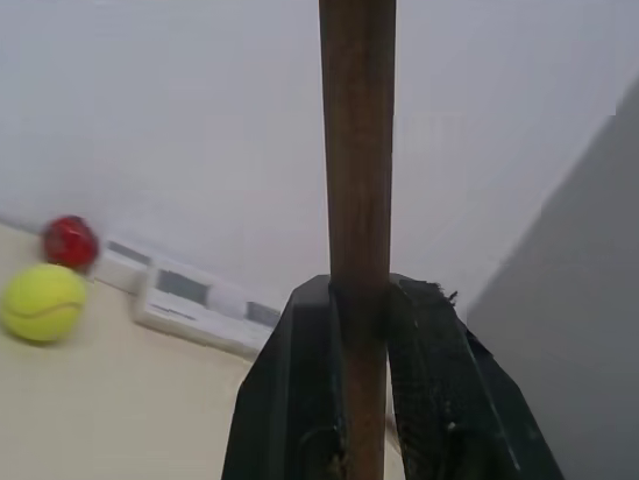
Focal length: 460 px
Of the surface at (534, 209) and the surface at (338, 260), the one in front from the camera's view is the surface at (338, 260).
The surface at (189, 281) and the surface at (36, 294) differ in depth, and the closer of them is the surface at (36, 294).
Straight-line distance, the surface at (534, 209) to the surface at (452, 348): 86.8 centimetres.
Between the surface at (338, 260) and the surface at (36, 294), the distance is 37.9 centimetres.
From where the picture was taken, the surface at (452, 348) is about 7.0 centimetres away.
